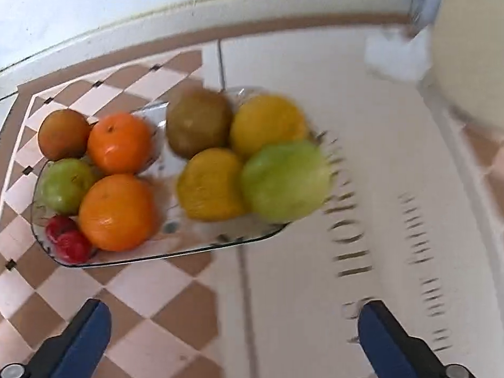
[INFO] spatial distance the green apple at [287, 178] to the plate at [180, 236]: 11 centimetres.
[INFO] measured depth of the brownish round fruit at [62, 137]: 27 centimetres.
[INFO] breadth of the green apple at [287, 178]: 6 centimetres.
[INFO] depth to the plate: 27 centimetres.
